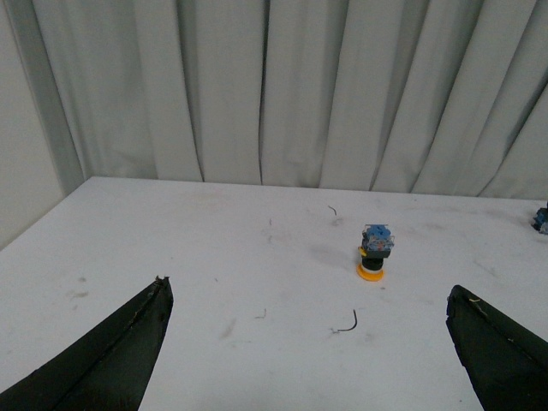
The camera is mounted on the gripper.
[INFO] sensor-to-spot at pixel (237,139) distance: 26 in
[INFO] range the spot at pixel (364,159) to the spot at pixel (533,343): 24 in
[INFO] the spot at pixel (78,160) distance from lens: 27 in
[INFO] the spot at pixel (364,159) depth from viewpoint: 26 in
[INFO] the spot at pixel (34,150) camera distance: 22 in
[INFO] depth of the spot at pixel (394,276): 19 in
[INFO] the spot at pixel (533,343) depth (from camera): 3 in
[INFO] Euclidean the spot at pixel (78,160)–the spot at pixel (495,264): 31 in
